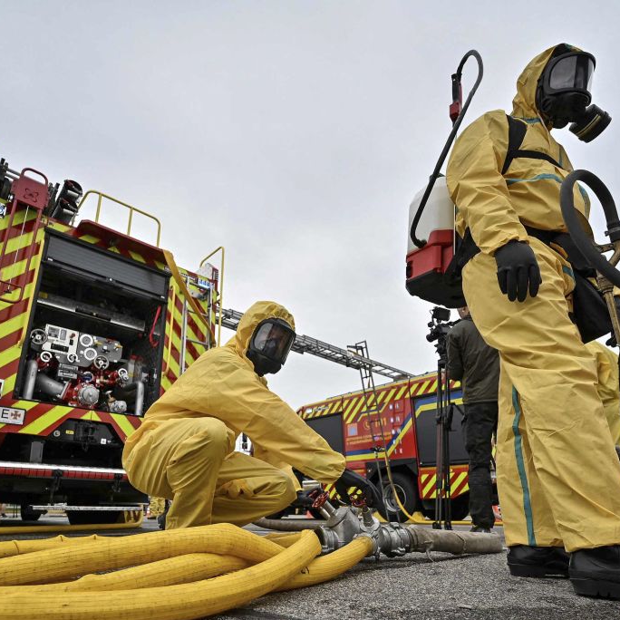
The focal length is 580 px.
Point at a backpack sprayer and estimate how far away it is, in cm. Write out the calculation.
Location: (439, 218)
Edge pixels: (429, 301), (465, 53)
Size in the image = √((465 − 429)² + (301 − 53)²) = 251 px
Real size ≈ 84.5 cm
Depth = focal length × real size ÷ size in the image = 580 × 84.5 ÷ 251 = 195.3 cm
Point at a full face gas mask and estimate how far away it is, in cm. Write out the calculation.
Location: (570, 94)
Edge pixels: (555, 52), (586, 141)
Size in the image = √((586 − 555)² + (141 − 52)²) = 94 px
Real size ≈ 29.9 cm
Depth = focal length × real size ÷ size in the image = 580 × 29.9 ÷ 94 = 184.5 cm
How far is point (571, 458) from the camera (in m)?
1.337
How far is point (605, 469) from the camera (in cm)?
131.1
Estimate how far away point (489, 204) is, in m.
1.598
